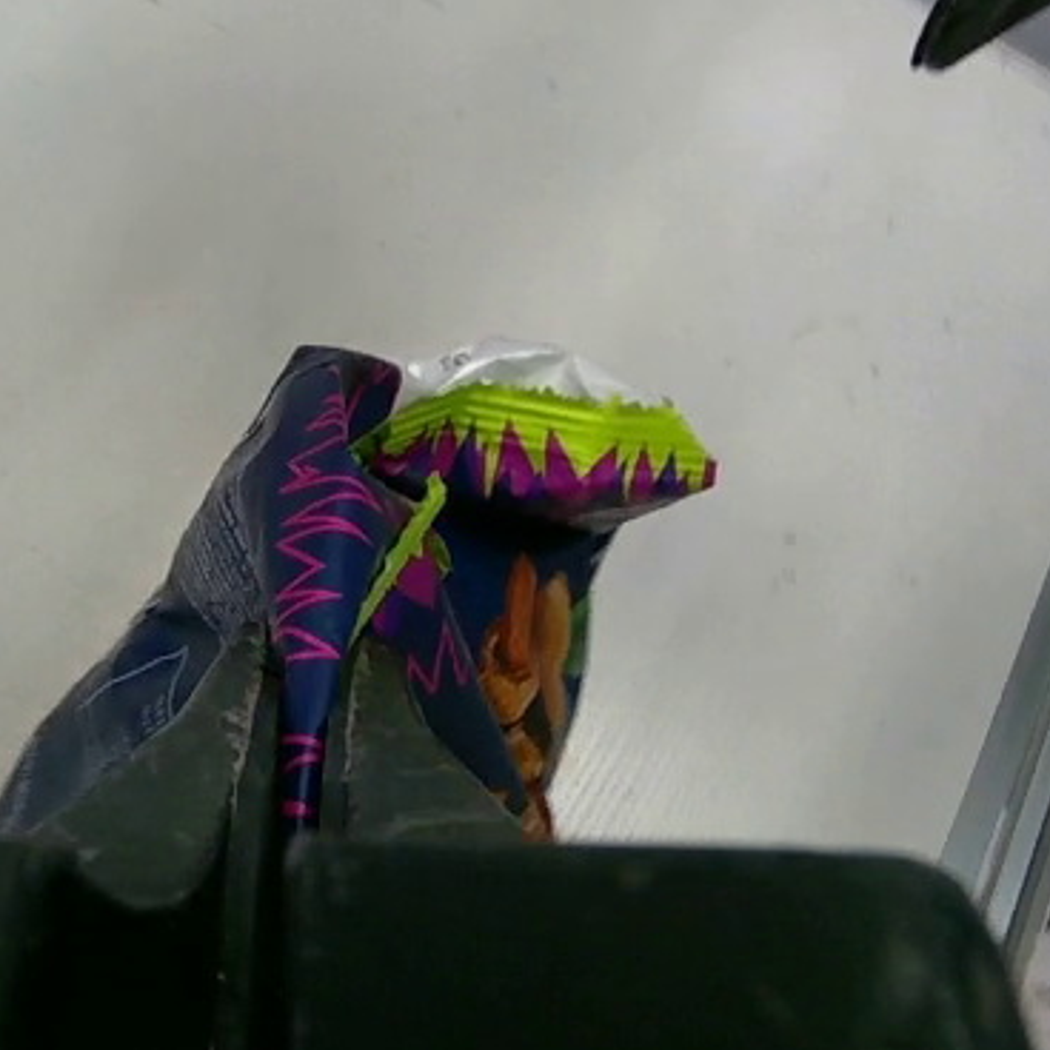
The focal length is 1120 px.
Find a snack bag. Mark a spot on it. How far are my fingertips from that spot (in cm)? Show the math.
Where the fingertips would meet: pixel (323, 659), depth ≈ 14.9 cm
Snack bag: pixel (395, 543), depth ≈ 14.6 cm
Ahead = object depth - fingertip depth = 14.6 - 14.9 = -0.3 cm
Right of the fingertips ≈ 0.9 cm
Down from the fingertips ≈ -1.5 cm
Distance = sqrt(ahead^2 + right^2 + down^2) = sqrt((-0.3)^2 + 0.9^2 + (-1.5)^2) = 1.8 cm
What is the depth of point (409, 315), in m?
0.46
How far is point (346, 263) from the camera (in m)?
0.46
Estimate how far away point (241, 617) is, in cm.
14.4
